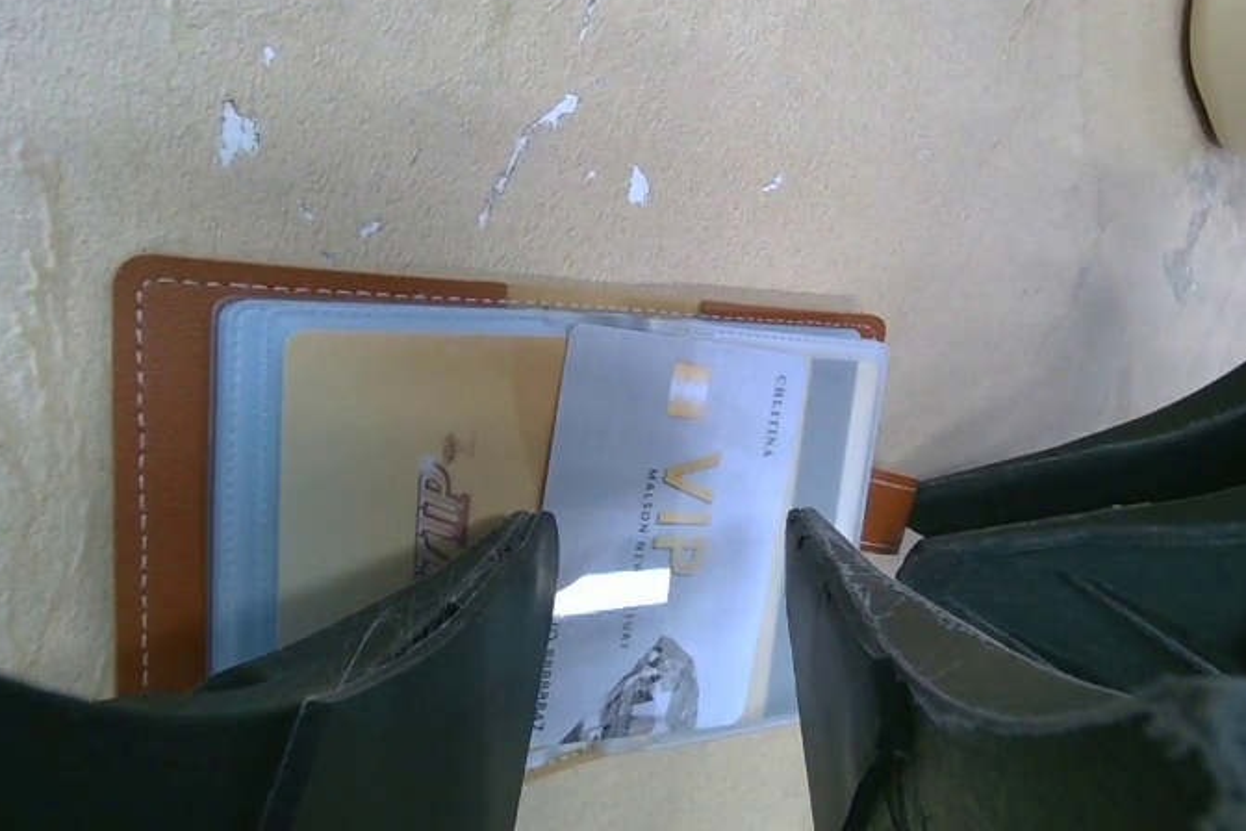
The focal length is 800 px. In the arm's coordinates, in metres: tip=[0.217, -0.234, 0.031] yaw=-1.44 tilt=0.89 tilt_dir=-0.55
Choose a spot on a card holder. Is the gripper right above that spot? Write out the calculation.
Card holder: pixel (169, 292)
Spot straight below the gripper: (625, 508)
Gap right in the picture ≈ -0.072 m
Gap up in the picture ≈ 0.045 m
Picture right, in the arm's axes = (cos(yaw), sin(yaw)) = (cos(-1.44), sin(-1.44)) = (0.130, -0.991)
Picture up, in the arm's axes = (-sin(yaw), cos(yaw)) = (0.991, 0.130)
Move = gap right × picture right + gap up × picture up = -0.072 × (0.130, -0.991) + 0.045 × (0.991, 0.130) = (0.035, 0.077) m
New position = tip + move = (0.217, -0.234) + (0.035, 0.077) = (0.252, -0.157) m
Length of the move = √(0.035² + 0.077²) = 0.085 m
Lined up (within 0.02 m)? 0.085 ≥ 0.02, so no
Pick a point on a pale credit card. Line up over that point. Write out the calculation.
Pale credit card: pixel (677, 414)
Spot straight below the gripper: (625, 508)
Gap right in the picture ≈ 0.012 m
Gap up in the picture ≈ 0.018 m
Picture right, in the arm's axes = (cos(yaw), sin(yaw)) = (cos(-1.44), sin(-1.44)) = (0.130, -0.991)
Picture up, in the arm's axes = (-sin(yaw), cos(yaw)) = (0.991, 0.130)
Move = gap right × picture right + gap up × picture up = 0.012 × (0.130, -0.991) + 0.018 × (0.991, 0.130) = (0.019, -0.010) m
New position = tip + move = (0.217, -0.234) + (0.019, -0.010) = (0.236, -0.244) m
Length of the move = √(0.019² + (-0.010)²) = 0.021 m
Lined up before the move (within 0.02 m)? 0.021 ≥ 0.02, so no
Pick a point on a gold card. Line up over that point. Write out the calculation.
Gold card: pixel (416, 409)
Spot straight below the gripper: (625, 508)
Gap right in the picture ≈ -0.038 m
Gap up in the picture ≈ 0.024 m
Picture right, in the arm's axes = (cos(yaw), sin(yaw)) = (cos(-1.44), sin(-1.44)) = (0.130, -0.991)
Picture up, in the arm's axes = (-sin(yaw), cos(yaw)) = (0.991, 0.130)
Move = gap right × picture right + gap up × picture up = -0.038 × (0.130, -0.991) + 0.024 × (0.991, 0.130) = (0.019, 0.041) m
New position = tip + move = (0.217, -0.234) + (0.019, 0.041) = (0.236, -0.193) m
Length of the move = √(0.019² + 0.041²) = 0.045 m
Lined up before the move (within 0.02 m)? 0.045 ≥ 0.02, so no
